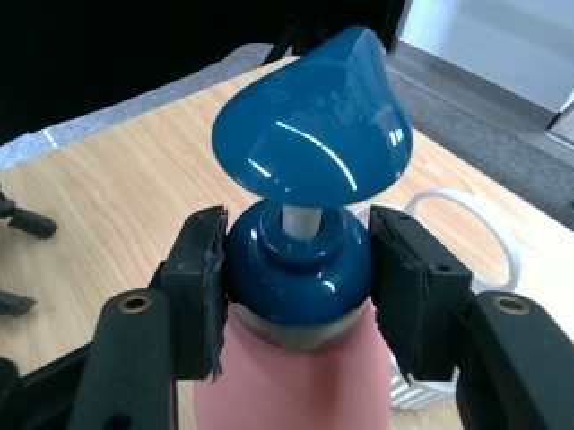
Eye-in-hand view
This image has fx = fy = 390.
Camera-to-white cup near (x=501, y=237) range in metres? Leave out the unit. 0.24
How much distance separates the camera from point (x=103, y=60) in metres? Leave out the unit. 1.22
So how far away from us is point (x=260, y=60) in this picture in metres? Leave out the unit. 1.74
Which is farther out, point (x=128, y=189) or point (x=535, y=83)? point (x=535, y=83)
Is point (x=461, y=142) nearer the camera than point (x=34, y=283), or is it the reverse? point (x=34, y=283)
